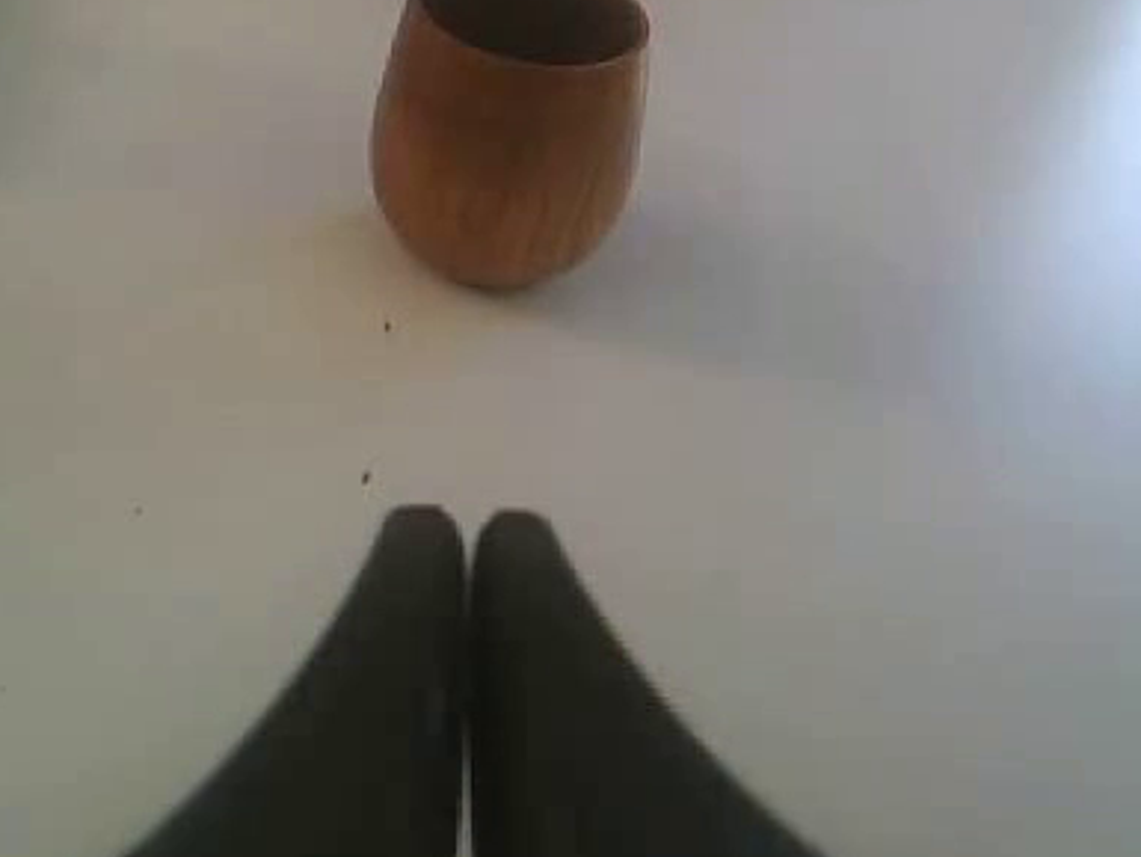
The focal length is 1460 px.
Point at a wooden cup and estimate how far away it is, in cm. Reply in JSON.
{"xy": [505, 137], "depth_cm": 38.5}
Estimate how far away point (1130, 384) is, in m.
0.434
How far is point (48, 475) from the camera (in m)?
0.344
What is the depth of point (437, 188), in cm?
40.0
